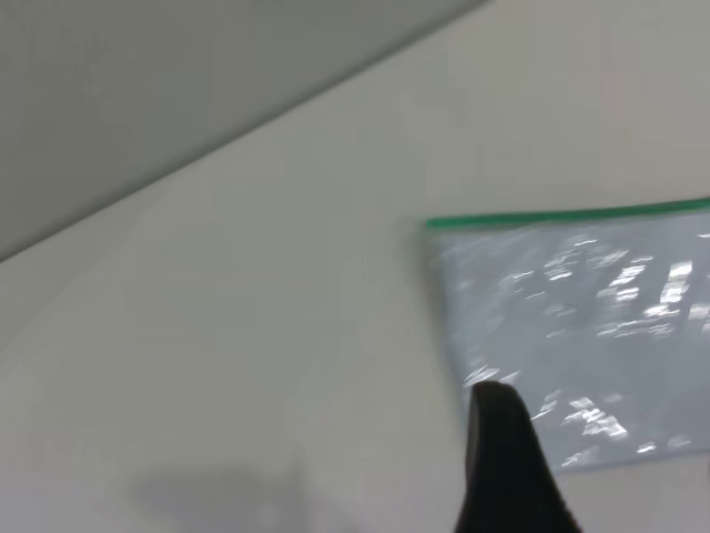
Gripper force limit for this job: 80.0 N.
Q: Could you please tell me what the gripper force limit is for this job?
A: The gripper force limit for this job is 80.0 N.
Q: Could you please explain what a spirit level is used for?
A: A spirit level is used to check whether a surface is perfectly horizontal or vertical.
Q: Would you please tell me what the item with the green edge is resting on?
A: It is resting on a plain, pale surface.
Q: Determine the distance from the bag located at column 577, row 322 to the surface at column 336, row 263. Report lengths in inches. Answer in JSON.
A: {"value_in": 7.9}
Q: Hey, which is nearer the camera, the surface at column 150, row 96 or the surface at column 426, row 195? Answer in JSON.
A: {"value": "surface at column 150, row 96"}
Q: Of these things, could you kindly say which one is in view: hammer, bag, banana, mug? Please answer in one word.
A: Bag
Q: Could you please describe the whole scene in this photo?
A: A shiny, clear or silvery plastic bag with a green strip along one edge lies on a plain, pale surface. A dark, finger-like shape, probably part of the gripper, reaches in from the bottom edge. A greyer area with a straight border fills the upper left corner, and the picture is slightly blurry.
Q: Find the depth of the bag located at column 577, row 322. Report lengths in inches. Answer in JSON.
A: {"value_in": 21.7}
